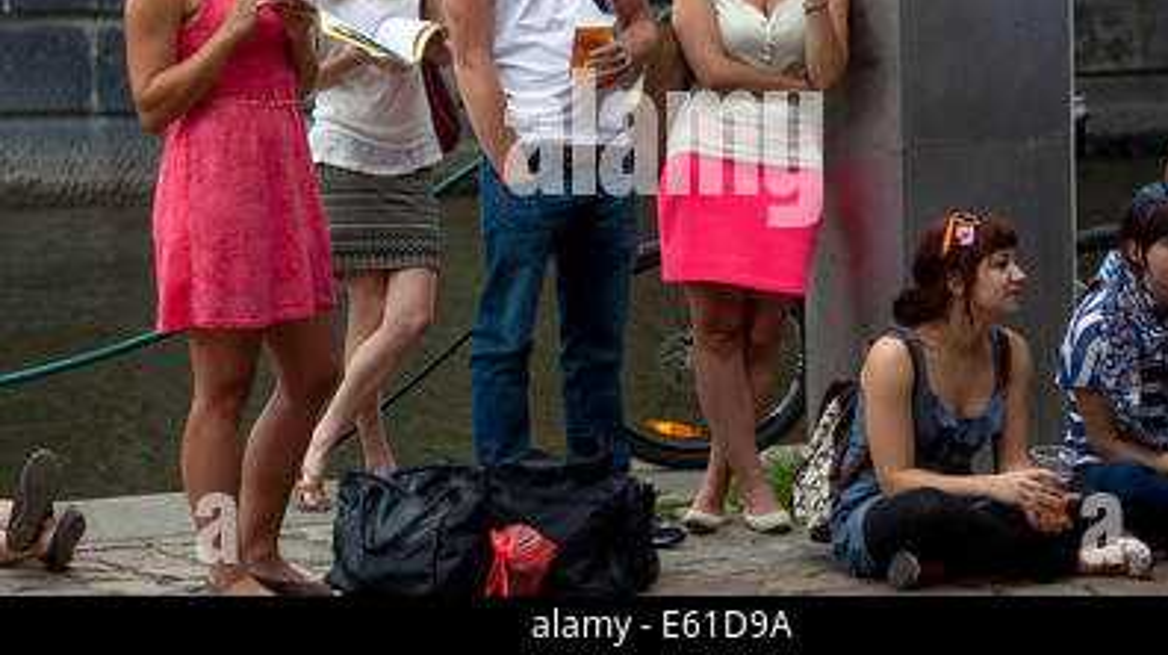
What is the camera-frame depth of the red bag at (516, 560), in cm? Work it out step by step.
Opposite edges: (491, 551), (558, 551)
Real span parallel to the image plane ≈ 13.6 cm
Span in pixels = 558 - 491 = 67 px
Focal length ≈ 4710 px
Depth = focal length × real span / span in pixels = 4710 × 13.6 / 67 = 956.1 cm
